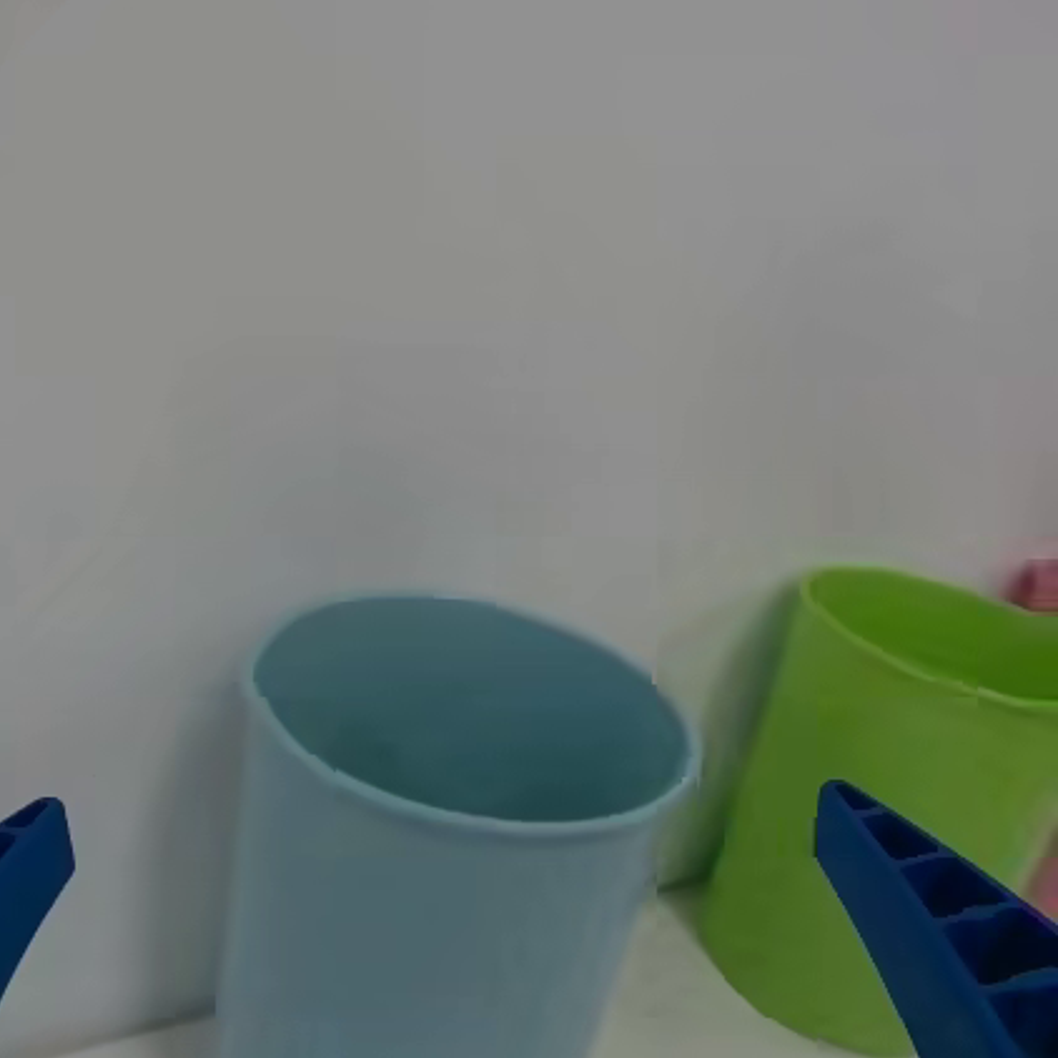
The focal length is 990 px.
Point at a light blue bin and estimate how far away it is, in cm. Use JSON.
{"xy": [422, 1016], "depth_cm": 31.7}
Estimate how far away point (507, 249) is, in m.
0.409
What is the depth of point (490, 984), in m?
0.314
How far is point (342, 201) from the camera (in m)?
0.370
